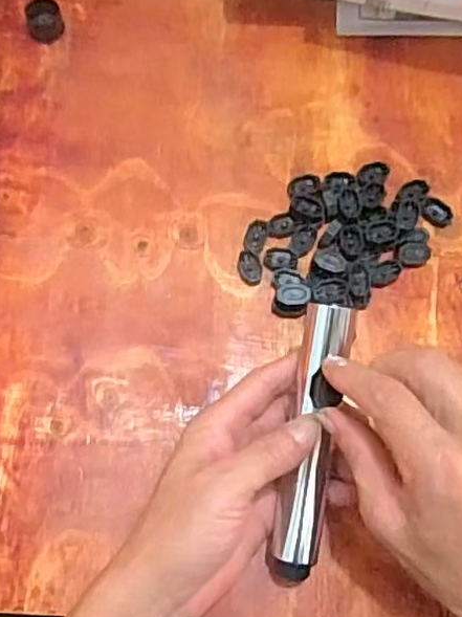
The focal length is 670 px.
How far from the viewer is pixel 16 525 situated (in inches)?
14.73

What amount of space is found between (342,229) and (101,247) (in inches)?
6.18

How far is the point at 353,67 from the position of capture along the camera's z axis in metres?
0.497

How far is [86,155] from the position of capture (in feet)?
1.500

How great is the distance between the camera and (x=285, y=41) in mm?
499

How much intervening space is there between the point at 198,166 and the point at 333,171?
92 millimetres

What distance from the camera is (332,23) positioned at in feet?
1.666

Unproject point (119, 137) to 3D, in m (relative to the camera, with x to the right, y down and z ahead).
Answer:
(-0.077, -0.116, 0.463)

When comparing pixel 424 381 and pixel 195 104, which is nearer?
pixel 424 381

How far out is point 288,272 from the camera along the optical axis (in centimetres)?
43.3

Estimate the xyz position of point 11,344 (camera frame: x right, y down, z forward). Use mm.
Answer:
(-138, 22, 410)

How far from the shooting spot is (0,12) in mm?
489

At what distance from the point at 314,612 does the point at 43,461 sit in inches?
7.08

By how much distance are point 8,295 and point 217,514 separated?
20.3cm

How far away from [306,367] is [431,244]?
152 millimetres

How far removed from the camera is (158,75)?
47.9cm

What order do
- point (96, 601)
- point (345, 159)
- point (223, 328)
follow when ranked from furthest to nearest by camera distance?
1. point (345, 159)
2. point (223, 328)
3. point (96, 601)

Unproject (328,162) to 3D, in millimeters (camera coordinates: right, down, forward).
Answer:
(66, -98, 467)

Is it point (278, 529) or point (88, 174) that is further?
point (88, 174)

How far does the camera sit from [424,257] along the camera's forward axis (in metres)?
0.441

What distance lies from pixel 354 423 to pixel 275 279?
0.133 metres

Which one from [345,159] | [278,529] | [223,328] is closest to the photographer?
[278,529]

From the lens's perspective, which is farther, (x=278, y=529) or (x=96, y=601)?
(x=278, y=529)
